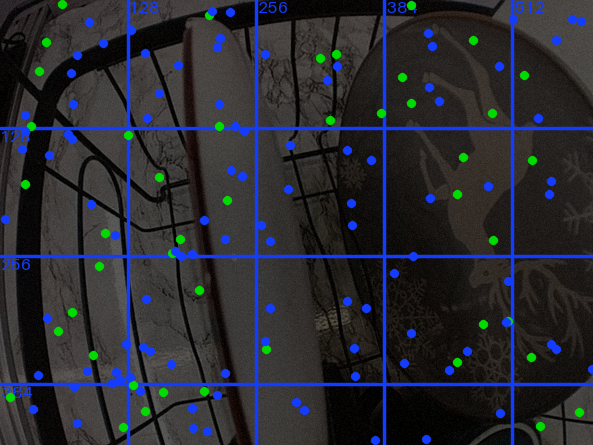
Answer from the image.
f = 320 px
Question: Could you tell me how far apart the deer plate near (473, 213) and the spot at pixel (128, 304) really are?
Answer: 0.255 m.

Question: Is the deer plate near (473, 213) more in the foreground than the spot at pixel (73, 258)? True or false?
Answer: True.

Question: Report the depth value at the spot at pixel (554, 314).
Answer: 0.091 m.

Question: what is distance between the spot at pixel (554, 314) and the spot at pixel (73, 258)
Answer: 0.340 m.

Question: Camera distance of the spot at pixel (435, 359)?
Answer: 0.169 m.

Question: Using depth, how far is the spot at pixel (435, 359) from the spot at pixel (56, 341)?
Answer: 0.306 m.

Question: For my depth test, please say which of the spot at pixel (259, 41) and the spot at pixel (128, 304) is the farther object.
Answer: The spot at pixel (259, 41).

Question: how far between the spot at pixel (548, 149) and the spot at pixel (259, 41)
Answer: 0.333 m.

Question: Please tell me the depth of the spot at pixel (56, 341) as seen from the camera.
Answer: 0.222 m.

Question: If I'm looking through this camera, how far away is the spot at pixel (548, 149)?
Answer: 0.087 m.

